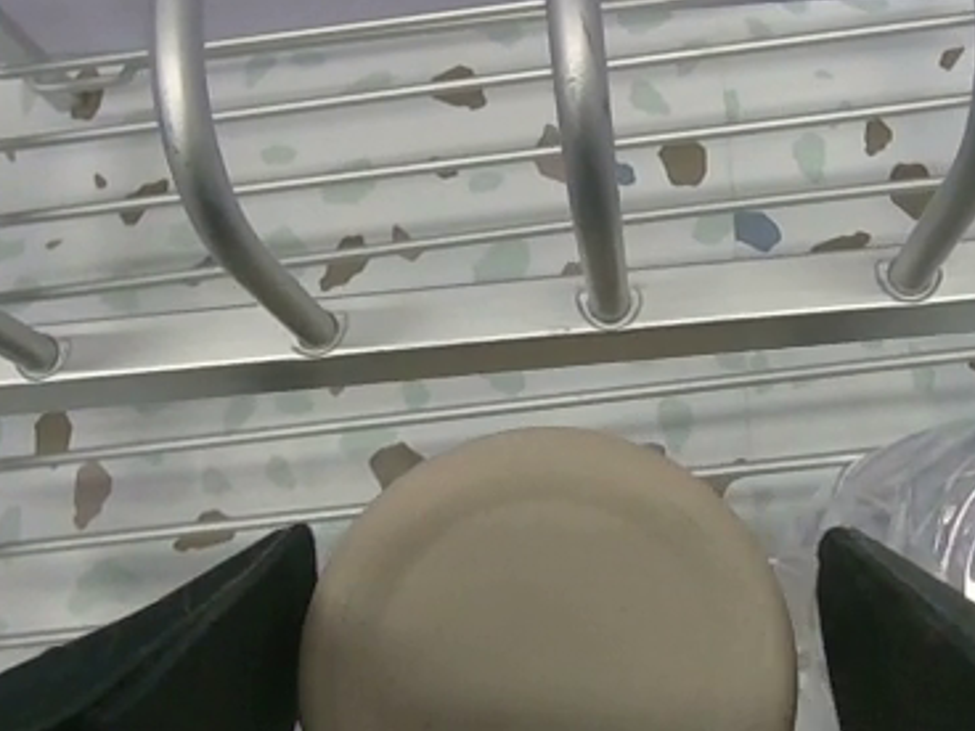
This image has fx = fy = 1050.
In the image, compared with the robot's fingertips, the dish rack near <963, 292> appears higher.
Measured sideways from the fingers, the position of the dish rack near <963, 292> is 38 mm to the right.
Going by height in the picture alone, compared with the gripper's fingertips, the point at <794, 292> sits higher.
